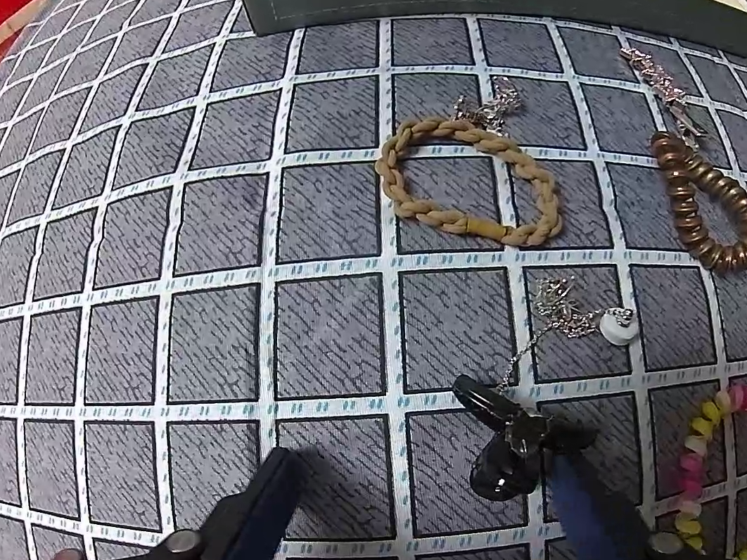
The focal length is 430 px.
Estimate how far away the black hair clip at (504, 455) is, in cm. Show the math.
True size ≈ 2.8 cm
Edge pixels: (486, 499), (525, 408)
Size in the image = sqrt((525 - 486)^2 + (499 - 408)^2) = 99 px
Distance = focal length * true size / size in the image = 430 * 2.8 / 99 = 12.2 cm
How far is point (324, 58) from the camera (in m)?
0.150
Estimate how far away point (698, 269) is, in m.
0.138
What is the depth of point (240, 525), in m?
0.078
